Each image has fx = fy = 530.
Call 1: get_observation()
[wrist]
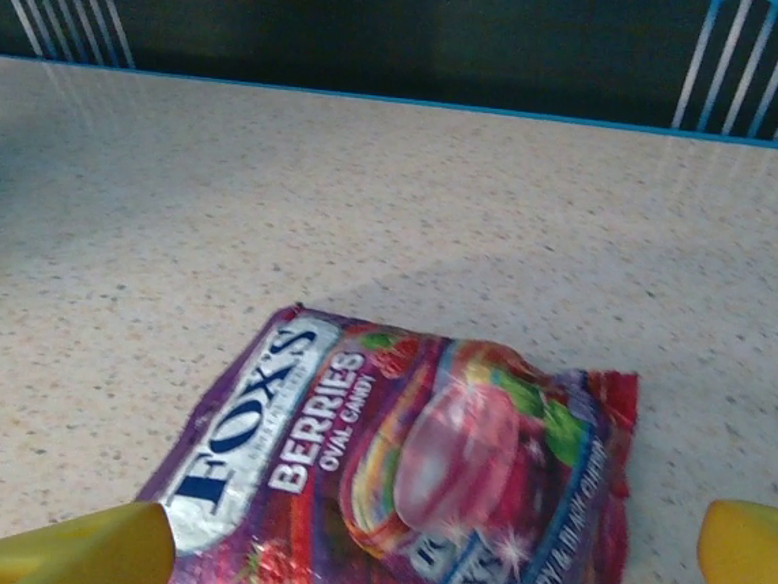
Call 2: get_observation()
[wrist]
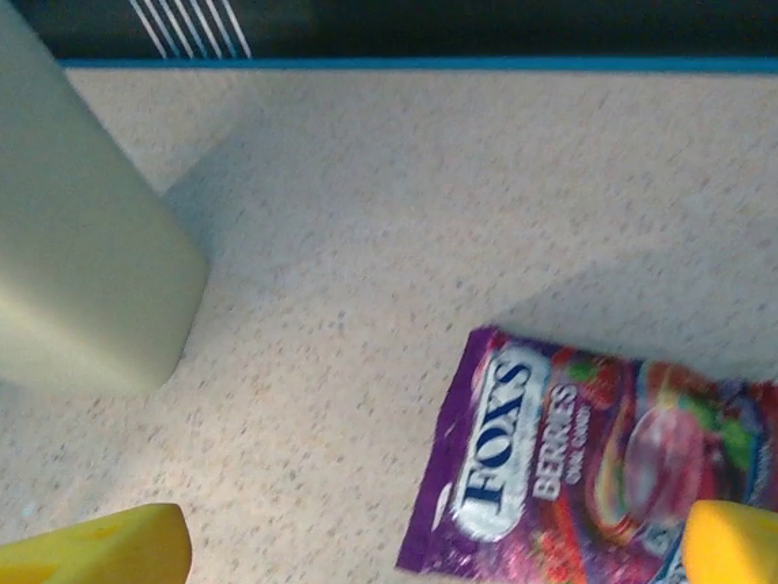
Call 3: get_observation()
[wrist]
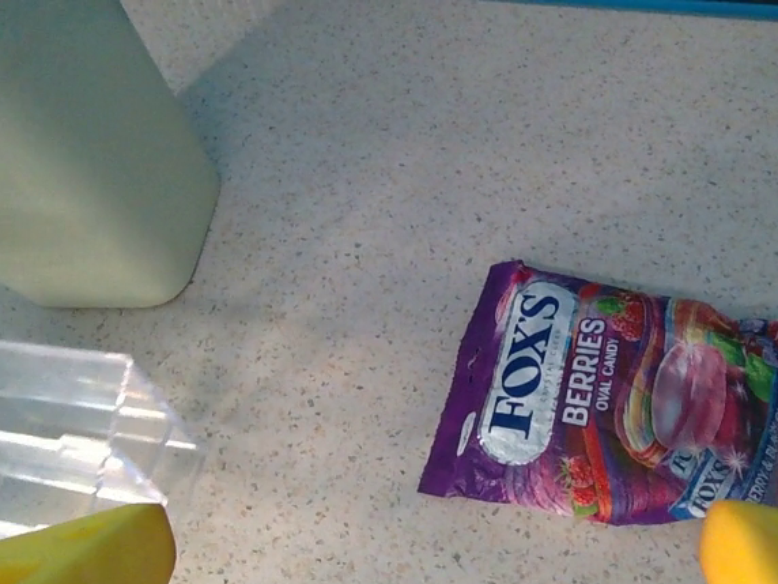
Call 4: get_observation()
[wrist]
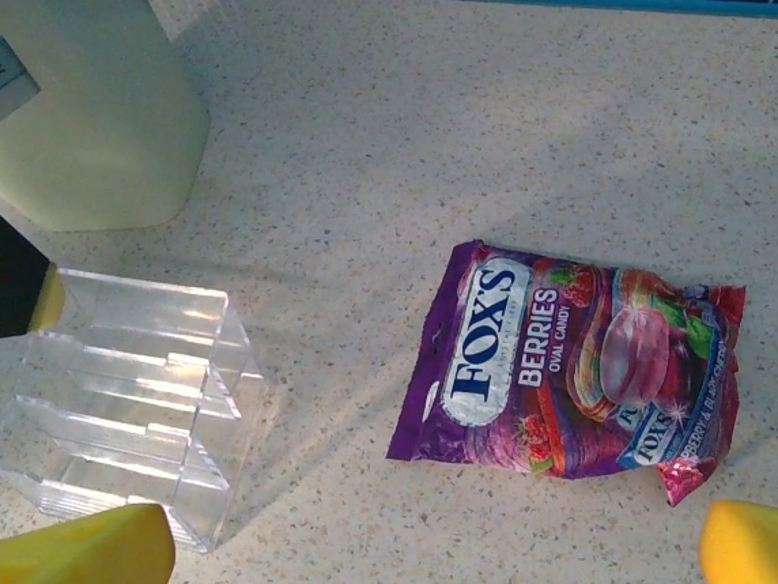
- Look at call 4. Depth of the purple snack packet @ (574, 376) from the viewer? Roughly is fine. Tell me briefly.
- Looks like 25 cm.
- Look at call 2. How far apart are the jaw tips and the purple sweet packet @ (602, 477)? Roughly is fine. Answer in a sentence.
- That's about 15 cm.
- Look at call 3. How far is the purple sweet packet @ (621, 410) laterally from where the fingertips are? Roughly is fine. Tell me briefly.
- About 8 cm right, I think.
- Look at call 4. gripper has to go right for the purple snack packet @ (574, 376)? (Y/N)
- Y
